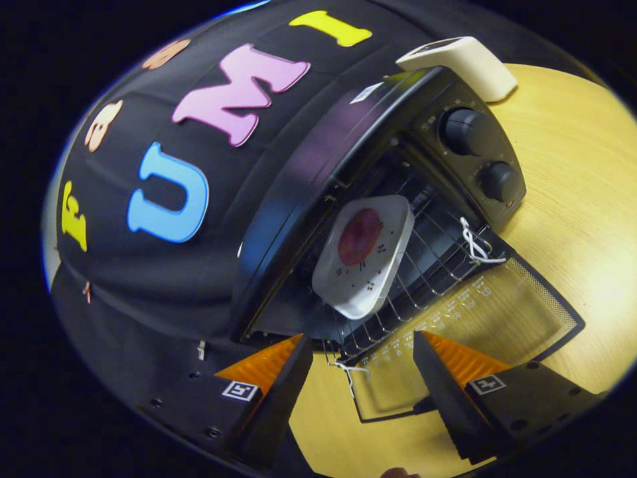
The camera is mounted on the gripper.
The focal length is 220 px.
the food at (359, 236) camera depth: 0.268 metres
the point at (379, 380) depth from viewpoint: 0.219 metres
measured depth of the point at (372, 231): 0.250 metres
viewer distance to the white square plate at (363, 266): 0.238 metres
